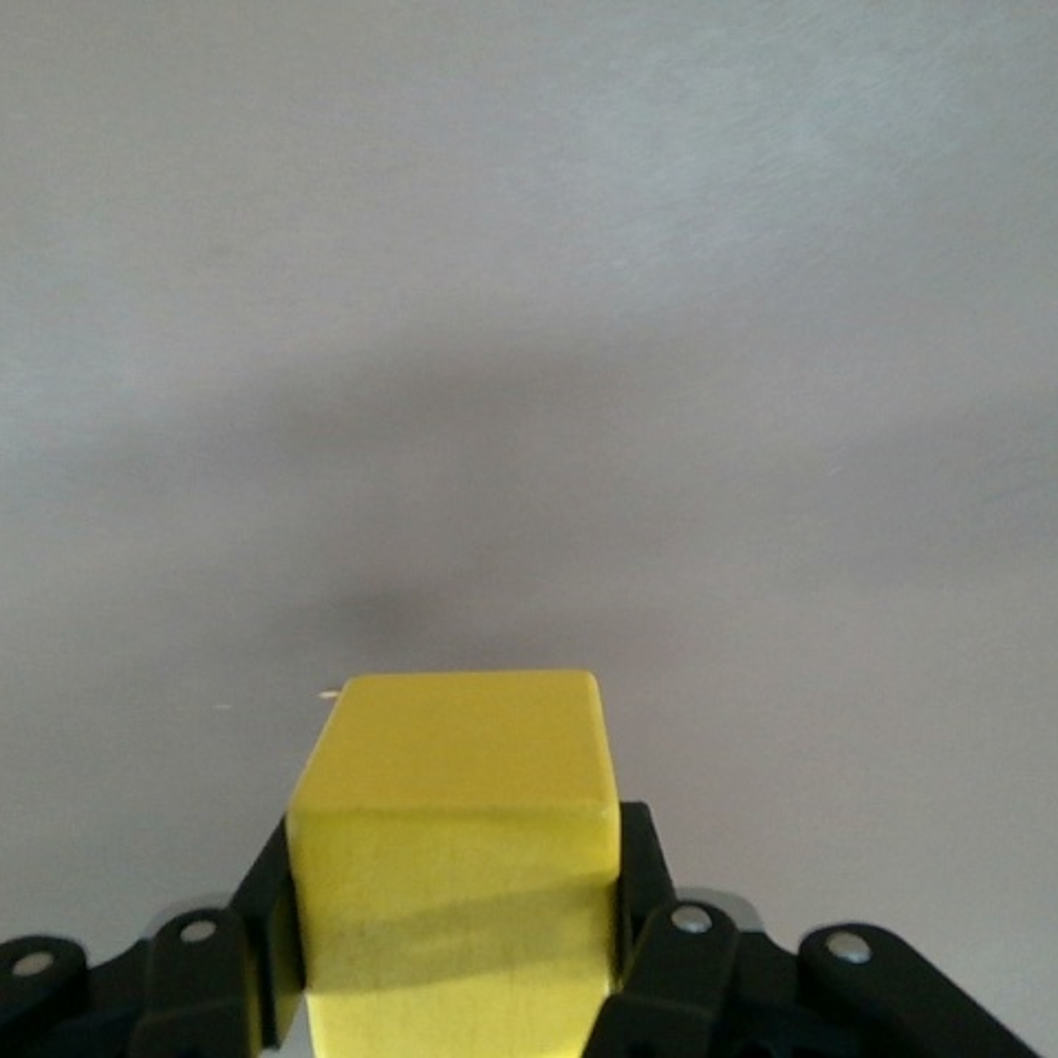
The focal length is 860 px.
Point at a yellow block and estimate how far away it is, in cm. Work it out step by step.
Position in the image: (457, 810)
Edges: (294, 865), (618, 865)
Size in the image = 618 - 294 = 324 px
True size ≈ 5.0 cm
Depth = focal length · true size / size in the image = 860 · 5.0 / 324 = 13.3 cm
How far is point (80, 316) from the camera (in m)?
0.302
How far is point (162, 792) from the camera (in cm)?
36.0
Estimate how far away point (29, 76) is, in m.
0.279
